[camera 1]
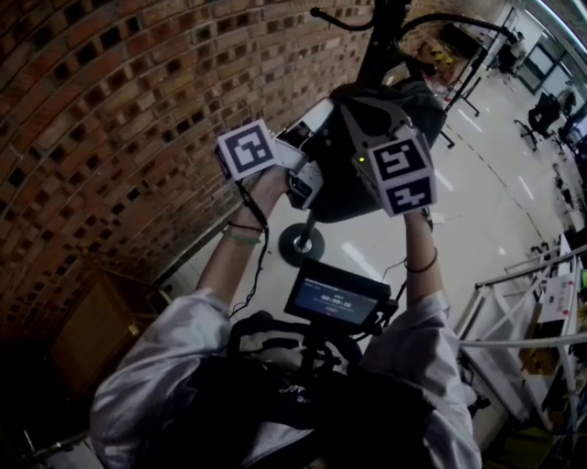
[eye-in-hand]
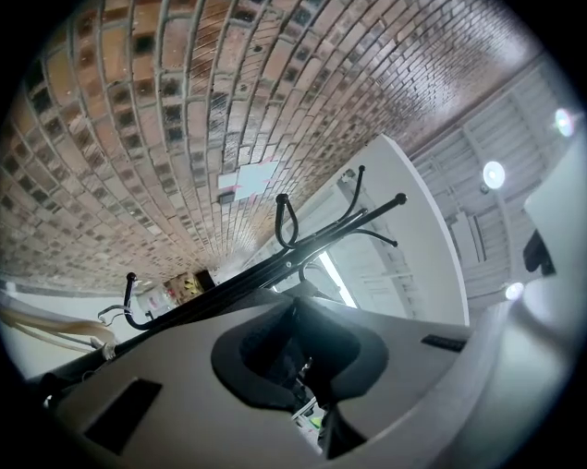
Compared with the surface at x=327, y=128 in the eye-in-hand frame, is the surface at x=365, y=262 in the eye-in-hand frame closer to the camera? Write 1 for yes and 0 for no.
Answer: 0
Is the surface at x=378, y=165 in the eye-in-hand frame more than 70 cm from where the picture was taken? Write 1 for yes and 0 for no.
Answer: 1
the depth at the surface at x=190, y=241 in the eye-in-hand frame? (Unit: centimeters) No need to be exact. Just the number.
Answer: 93
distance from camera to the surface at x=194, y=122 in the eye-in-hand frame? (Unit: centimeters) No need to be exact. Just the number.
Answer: 27
